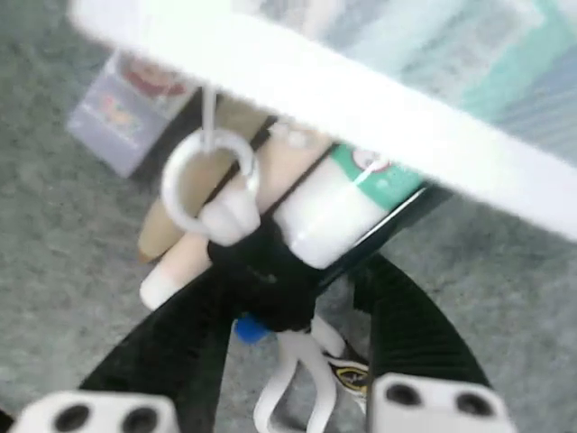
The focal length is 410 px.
* **distance from camera to the green label at pixel x=389, y=187:** 3.7 inches
* **distance from camera to pixel x=416, y=261:** 4.4 inches
* **distance from camera to pixel x=421, y=223:** 4.2 inches
